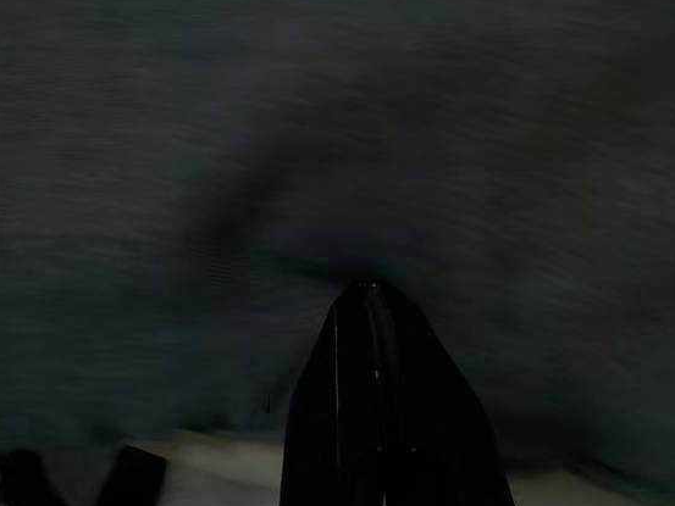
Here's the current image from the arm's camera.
[request] Distance of the spot at x=552, y=210 from the lens? I need it in centimeters. Reply in plain English.
[reply] Its depth is about 8.8 cm.
[request] Estimate how far from the lens the spot at x=321, y=260 is. I need it in centimeters. Reply in plain English.
[reply] Roughly 9.8 cm.
[request] how far away is the spot at x=451, y=272 from the camera in this shot
I need it in centimeters. Reply in plain English.
[reply] About 9.6 cm from the camera.
[request] Based on this photo, what's the distance between the spot at x=403, y=256 and the spot at x=552, y=210? I need it in centimeters. Reply in plain English.
[reply] They're about 2.8 cm apart.
[request] Checking: how far is the spot at x=388, y=311 from the spot at x=451, y=272? I need it in centimeters. Reply in plain English.
[reply] ~1.5 cm
[request] Distance of the spot at x=403, y=256 from the lens? I need it in centimeters. Reply in plain English.
[reply] Depth: 9.6 cm.
[request] How far from the spot at x=387, y=261 is the spot at x=626, y=318? I need it in centimeters. Reply in plain English.
[reply] Estimated: 4.5 cm.
